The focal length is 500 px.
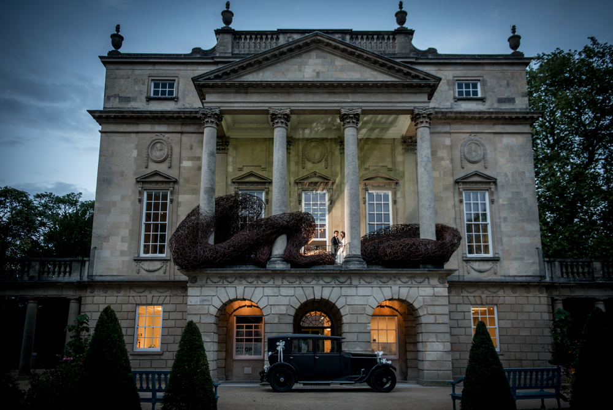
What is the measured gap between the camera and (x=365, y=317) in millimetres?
21359

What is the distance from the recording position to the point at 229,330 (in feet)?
80.0

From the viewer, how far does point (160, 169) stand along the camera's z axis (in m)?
26.1

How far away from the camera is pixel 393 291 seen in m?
21.7

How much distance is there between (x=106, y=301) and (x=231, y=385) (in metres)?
7.82

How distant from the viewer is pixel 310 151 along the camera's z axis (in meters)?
27.3

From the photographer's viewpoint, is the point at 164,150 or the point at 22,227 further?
the point at 22,227

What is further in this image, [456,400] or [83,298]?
[83,298]

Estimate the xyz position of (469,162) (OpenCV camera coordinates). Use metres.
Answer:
(8.60, -2.25, 26.33)

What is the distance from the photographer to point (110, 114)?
26031 millimetres

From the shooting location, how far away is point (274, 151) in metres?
23.2

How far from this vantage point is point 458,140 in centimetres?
2656

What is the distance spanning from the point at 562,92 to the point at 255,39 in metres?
18.4

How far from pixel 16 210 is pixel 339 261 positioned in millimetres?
24706

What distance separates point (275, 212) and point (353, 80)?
24.1 ft

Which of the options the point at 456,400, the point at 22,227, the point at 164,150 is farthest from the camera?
the point at 22,227

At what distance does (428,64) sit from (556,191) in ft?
34.7

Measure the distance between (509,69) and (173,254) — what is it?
20.5 meters

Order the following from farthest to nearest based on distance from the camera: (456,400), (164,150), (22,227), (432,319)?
(22,227) → (164,150) → (432,319) → (456,400)

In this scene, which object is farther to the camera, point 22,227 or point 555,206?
point 22,227

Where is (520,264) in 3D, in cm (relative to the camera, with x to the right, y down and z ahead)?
(1077, 297, 2506)

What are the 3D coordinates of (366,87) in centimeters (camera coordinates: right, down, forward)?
(289, -563, 2389)

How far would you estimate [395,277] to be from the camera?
21781mm
